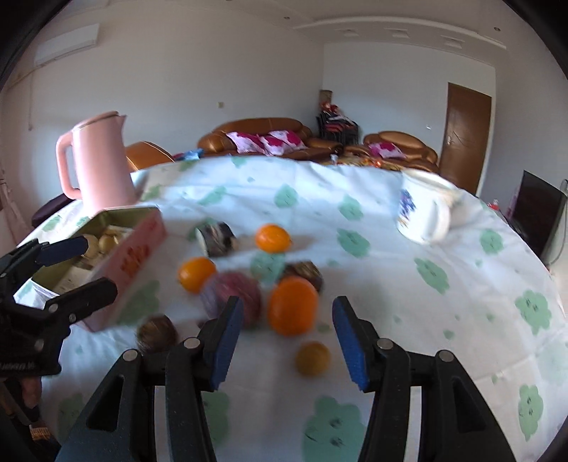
**Starting at the white printed mug and applying the offset to the small orange at pixel (194, 272) twice, on which side of the small orange at pixel (194, 272) do you land, left or right?
A. left B. right**
A.

**If I'm looking into the lens and want the white printed mug moved next to the small dull-orange round fruit at pixel (273, 239), do I move it to my left or right?
A. left B. right**
B.

**If a claw at its widest opening fit the small dull-orange round fruit at pixel (273, 239) with no room to spare, could it pick up the white printed mug?
A. no B. yes**
A.

**Working up from the photo's lower edge, would the white printed mug be met later than the small orange at pixel (194, 272)?
A. yes B. no**
A.

**Would a sticker reading 'bigger of the pair' be misplaced if it went on the white printed mug rather than the small dull-orange round fruit at pixel (273, 239)?
A. no B. yes**
A.

